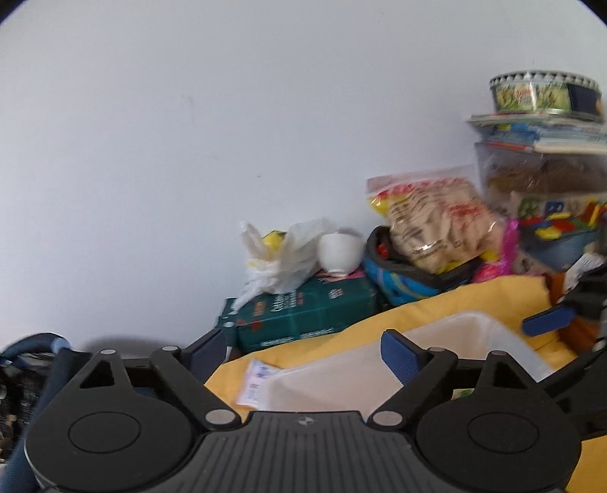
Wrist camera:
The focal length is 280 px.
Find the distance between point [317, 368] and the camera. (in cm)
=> ~28.3 centimetres.
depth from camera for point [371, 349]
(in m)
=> ~0.283 metres.
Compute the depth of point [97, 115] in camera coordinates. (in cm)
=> ~46.7 centimetres.
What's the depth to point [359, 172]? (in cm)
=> ~56.3 centimetres.
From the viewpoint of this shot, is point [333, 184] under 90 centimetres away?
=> Yes.
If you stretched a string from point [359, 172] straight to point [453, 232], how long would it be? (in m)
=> ~0.234 metres.
